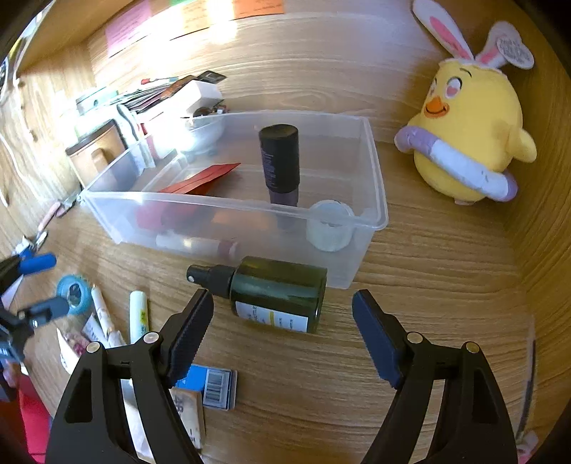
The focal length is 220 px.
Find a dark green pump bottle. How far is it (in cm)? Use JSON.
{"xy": [278, 293], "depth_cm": 11.6}
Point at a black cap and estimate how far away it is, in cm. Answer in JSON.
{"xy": [215, 279], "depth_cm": 13.5}
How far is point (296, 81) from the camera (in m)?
0.271
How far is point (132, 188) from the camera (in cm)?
21.5
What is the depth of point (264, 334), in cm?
13.7
